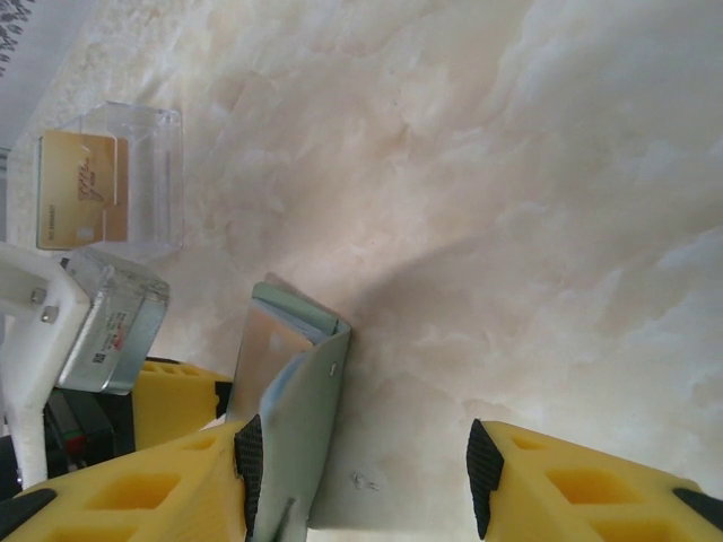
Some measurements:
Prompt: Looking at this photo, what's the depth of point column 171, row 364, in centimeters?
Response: About 23.6 centimeters from the camera.

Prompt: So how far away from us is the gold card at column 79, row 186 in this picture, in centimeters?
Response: Around 31.9 centimeters.

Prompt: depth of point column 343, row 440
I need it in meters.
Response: Its depth is about 0.205 meters.

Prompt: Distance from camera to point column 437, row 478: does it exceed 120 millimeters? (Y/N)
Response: Y

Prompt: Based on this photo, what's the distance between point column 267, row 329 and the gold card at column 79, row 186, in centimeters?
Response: Looks like 20.4 centimeters.

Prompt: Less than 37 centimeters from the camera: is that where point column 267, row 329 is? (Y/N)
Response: Y

